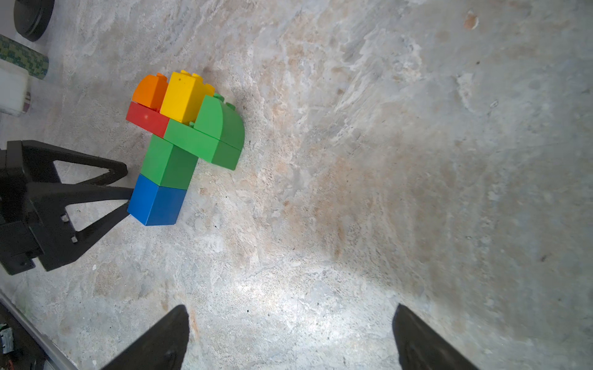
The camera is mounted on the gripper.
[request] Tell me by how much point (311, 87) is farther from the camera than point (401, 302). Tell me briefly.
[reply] The gap is 0.037 m.
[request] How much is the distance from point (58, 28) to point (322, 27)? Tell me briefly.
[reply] 0.493 m or so.
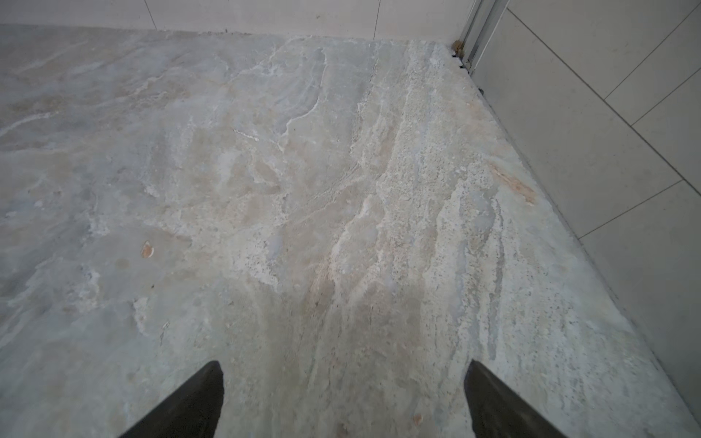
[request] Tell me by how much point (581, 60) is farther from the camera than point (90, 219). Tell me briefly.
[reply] The gap is 0.039 m.
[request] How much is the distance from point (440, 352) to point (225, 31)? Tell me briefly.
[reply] 0.439 m or so.
